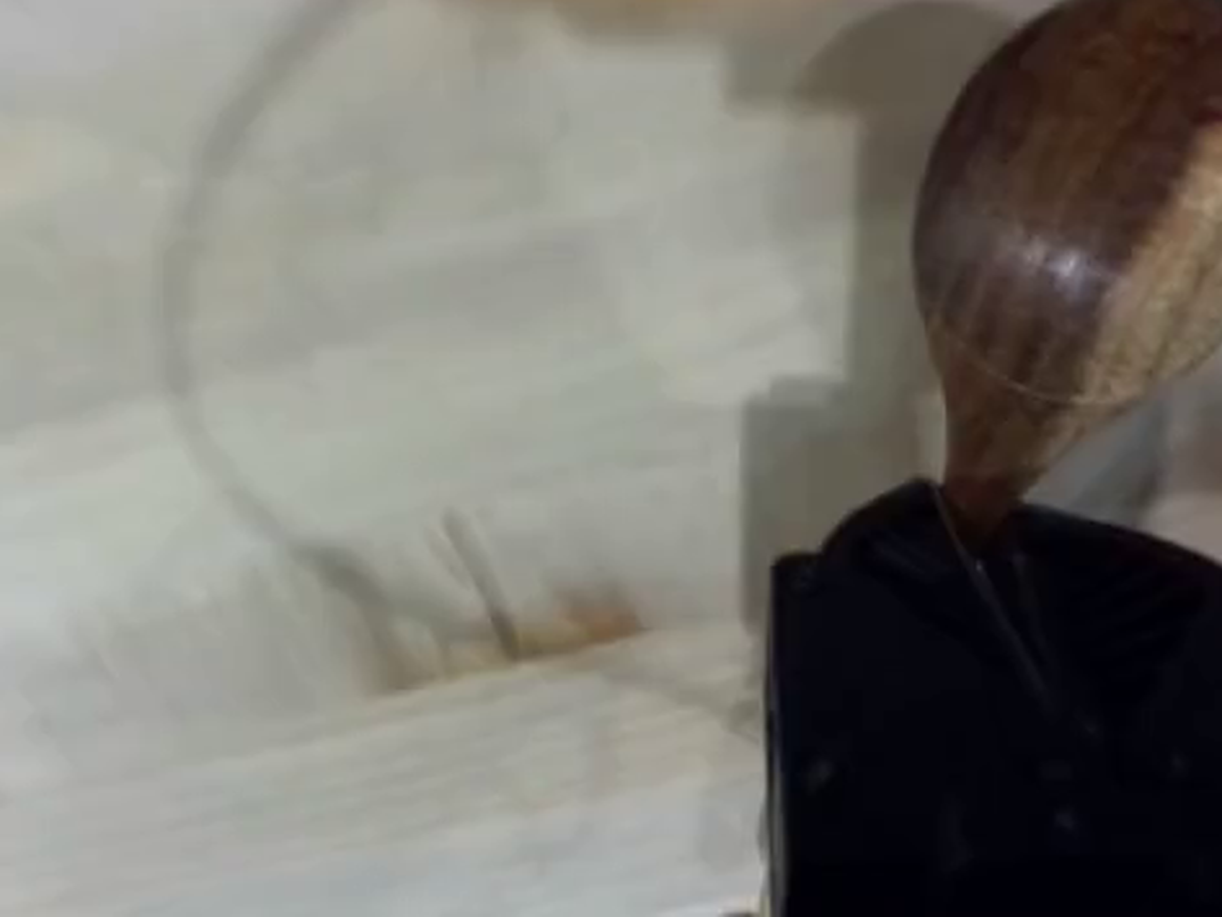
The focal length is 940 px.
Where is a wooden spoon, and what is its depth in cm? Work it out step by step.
Pixel: (1101, 226)
Edge pixels: (966, 83), (1193, 368)
Size in the image = √((1193 - 966)² + (368 - 83)²) = 364 px
True size ≈ 6.5 cm
Distance = focal length × true size / size in the image = 940 × 6.5 / 364 = 16.8 cm
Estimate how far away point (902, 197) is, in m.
0.22
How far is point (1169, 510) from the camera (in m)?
0.25
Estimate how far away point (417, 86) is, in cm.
21.1
